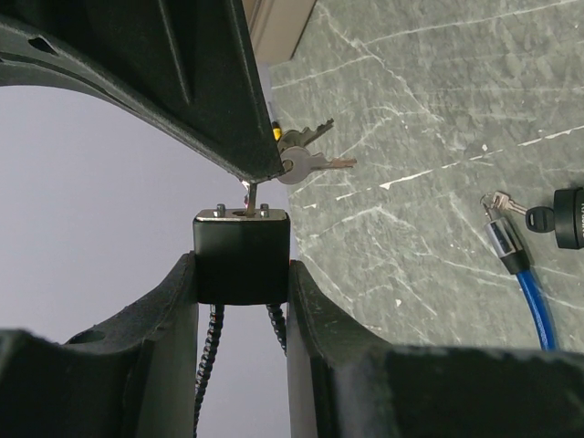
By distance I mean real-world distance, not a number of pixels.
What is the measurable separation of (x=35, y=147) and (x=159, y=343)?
0.700 m

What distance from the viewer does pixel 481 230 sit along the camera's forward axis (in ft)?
1.583

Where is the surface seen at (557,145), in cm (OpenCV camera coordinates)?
(26.2, -7.3, 40.5)

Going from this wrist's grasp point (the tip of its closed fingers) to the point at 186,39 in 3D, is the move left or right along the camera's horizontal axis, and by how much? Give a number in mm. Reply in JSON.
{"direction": "left", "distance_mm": 18}

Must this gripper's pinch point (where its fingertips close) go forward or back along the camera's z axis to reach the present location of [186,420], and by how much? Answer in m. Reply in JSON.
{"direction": "back", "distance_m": 0.048}

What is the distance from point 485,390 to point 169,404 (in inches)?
2.77

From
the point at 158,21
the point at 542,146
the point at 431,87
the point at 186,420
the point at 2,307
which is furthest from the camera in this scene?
the point at 2,307

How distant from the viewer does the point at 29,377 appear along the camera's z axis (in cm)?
3.8

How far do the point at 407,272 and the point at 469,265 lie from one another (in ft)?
0.341

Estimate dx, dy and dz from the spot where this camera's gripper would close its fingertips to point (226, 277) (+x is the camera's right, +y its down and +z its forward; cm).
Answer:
(-0.7, 0.2, -1.4)

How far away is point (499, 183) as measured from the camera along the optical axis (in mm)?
459

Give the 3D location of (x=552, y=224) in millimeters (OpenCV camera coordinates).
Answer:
(254, 6, 399)

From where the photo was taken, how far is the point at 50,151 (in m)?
0.638

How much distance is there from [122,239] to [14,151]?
0.224 meters

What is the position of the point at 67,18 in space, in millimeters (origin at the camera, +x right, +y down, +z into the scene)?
(-70, -62, 117)

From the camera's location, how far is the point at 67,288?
0.627 meters

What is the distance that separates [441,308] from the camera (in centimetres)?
54.3

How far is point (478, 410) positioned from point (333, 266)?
0.717 metres

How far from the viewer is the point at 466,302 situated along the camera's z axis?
51.0 cm

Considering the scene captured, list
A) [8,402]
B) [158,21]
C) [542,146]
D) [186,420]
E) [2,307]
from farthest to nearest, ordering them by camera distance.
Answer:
[2,307] → [542,146] → [158,21] → [186,420] → [8,402]

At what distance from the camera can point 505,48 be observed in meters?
0.437

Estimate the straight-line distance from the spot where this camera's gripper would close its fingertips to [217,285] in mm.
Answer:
17

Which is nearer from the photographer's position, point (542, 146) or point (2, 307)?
point (542, 146)

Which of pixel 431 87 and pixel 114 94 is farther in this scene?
pixel 431 87

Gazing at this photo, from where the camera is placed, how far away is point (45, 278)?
2.012ft

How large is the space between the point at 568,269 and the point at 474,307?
0.122 meters

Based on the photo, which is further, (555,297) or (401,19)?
(401,19)
